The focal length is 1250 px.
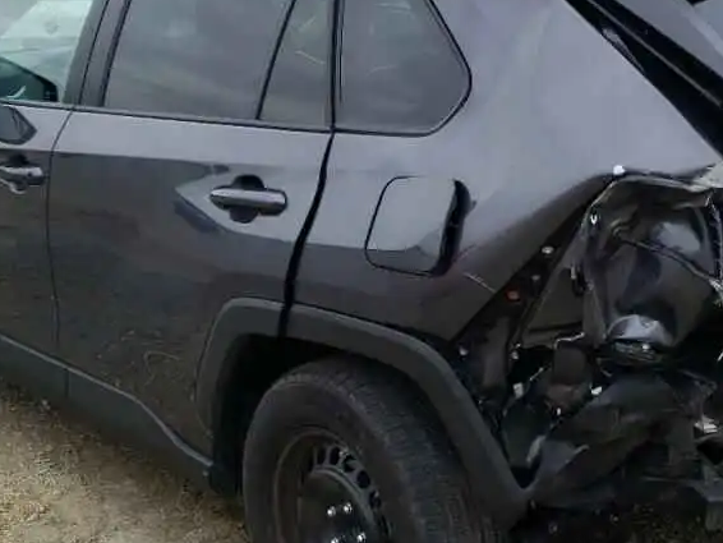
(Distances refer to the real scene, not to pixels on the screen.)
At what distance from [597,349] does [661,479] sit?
34 cm

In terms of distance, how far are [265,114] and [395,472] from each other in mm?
982

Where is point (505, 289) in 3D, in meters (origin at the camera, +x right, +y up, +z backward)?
(0.29, -0.04, -2.52)

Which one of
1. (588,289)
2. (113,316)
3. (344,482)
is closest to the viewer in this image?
(588,289)

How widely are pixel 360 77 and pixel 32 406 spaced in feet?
8.28

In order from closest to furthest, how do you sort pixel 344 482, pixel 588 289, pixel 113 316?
1. pixel 588 289
2. pixel 344 482
3. pixel 113 316

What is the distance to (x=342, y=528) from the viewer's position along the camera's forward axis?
120 inches

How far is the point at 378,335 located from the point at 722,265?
763 mm

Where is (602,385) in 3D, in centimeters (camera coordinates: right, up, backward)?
(49, -23, -251)

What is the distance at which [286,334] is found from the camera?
297cm

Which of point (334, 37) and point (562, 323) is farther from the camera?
point (334, 37)

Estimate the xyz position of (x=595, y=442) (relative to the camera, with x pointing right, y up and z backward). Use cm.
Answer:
(48, -35, -253)

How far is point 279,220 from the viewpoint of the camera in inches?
117

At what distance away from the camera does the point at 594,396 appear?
251 cm

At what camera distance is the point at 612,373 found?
2.50 m

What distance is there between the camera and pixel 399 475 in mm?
2722

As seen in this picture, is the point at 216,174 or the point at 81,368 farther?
the point at 81,368

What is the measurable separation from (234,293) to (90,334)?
2.63 ft

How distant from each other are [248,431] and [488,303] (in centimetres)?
95

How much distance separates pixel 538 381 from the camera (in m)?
2.58

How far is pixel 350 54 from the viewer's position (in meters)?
3.01

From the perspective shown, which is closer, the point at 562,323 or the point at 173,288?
the point at 562,323

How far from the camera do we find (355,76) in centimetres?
297
